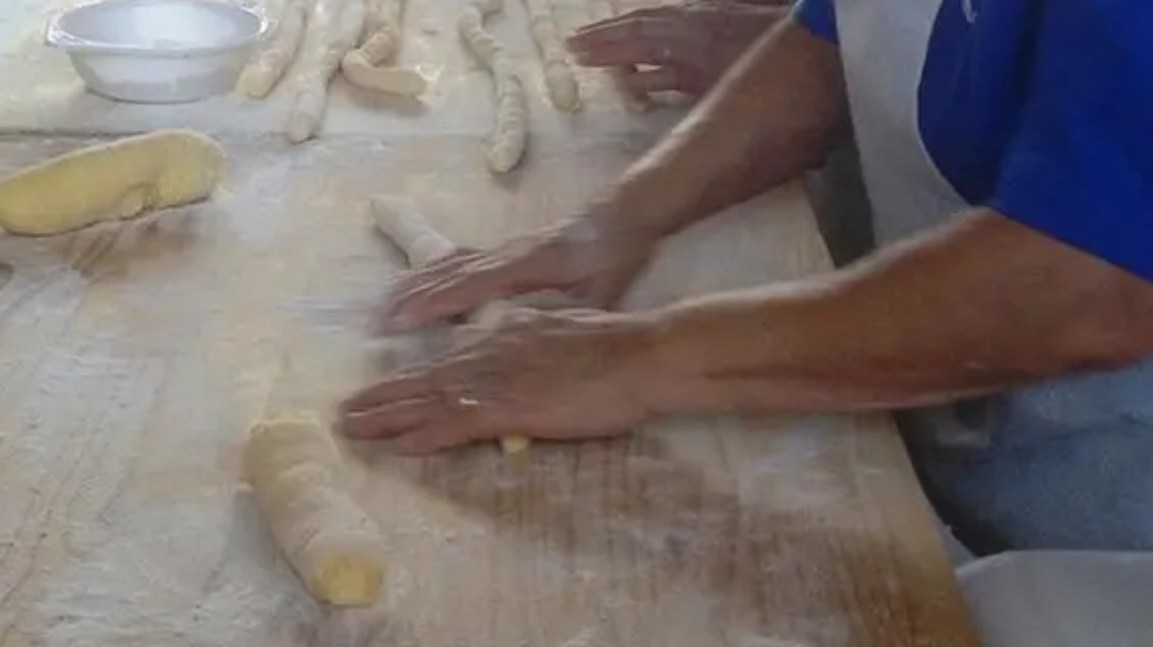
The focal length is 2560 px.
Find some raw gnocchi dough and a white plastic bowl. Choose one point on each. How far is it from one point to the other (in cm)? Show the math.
Raw gnocchi dough: at (433, 252), depth ≈ 149.6 cm
White plastic bowl: at (158, 46), depth ≈ 172.3 cm
Offset in the image plane ≈ 23.7 cm
Depth offset = 172.3 − 149.6 = 22.7 cm
Distance = √(offset in the image plane² + depth offset²) = √(23.7² + 22.7²) = 32.8 cm
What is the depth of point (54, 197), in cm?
151.2
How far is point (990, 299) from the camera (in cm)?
129.2
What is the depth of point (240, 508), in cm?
126.8
